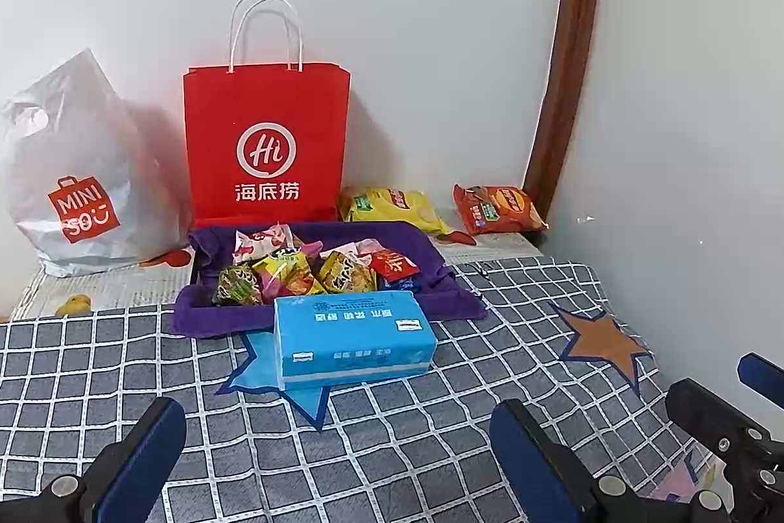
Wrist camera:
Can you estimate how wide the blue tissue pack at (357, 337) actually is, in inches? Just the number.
3.7
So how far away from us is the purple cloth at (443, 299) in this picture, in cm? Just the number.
48.0
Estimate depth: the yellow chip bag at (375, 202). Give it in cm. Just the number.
66.6
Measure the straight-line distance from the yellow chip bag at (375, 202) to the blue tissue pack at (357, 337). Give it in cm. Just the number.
35.0
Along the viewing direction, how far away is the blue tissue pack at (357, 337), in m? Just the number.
0.379
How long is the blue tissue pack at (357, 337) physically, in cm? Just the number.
15.7
